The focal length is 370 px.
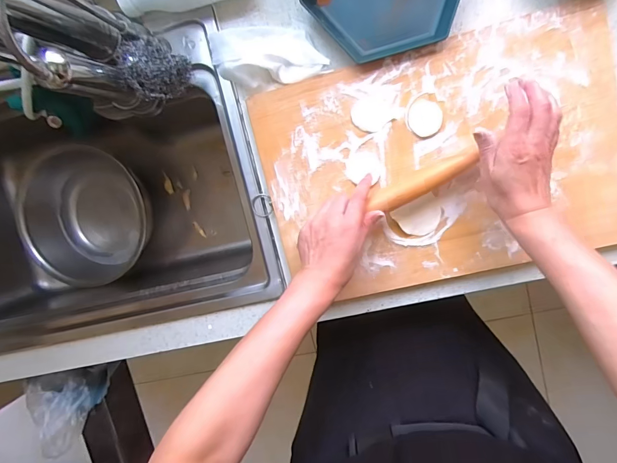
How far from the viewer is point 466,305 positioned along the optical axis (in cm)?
89.0

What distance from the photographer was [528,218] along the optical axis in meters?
0.385

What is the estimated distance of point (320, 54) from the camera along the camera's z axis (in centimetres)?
50.7

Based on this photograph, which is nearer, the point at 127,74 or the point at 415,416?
the point at 415,416

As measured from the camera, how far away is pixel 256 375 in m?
0.378

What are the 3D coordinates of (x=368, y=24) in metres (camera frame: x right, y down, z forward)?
(0.083, -0.281, 0.503)

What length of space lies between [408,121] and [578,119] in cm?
21.0

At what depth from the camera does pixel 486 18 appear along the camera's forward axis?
1.552 ft

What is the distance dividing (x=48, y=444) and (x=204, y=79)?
0.682 metres

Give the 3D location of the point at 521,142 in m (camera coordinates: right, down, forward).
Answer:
(0.221, -0.092, 0.380)

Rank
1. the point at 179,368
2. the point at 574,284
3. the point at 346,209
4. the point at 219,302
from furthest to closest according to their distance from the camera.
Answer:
the point at 179,368 > the point at 219,302 > the point at 346,209 > the point at 574,284

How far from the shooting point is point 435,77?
0.480 meters

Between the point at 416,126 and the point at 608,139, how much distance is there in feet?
0.791

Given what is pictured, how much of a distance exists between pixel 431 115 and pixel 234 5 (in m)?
0.314

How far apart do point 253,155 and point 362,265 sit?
0.227m

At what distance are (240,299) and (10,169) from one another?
610 mm

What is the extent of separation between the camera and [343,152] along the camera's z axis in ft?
1.678

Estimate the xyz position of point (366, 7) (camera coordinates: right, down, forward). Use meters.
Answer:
(0.080, -0.301, 0.500)

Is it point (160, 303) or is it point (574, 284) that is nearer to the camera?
point (574, 284)

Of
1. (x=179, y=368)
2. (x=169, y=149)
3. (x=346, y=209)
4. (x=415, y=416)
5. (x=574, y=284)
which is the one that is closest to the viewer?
(x=574, y=284)

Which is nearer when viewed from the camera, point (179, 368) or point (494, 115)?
point (494, 115)

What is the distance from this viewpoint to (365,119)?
501mm

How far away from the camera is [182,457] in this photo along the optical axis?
12.46 inches
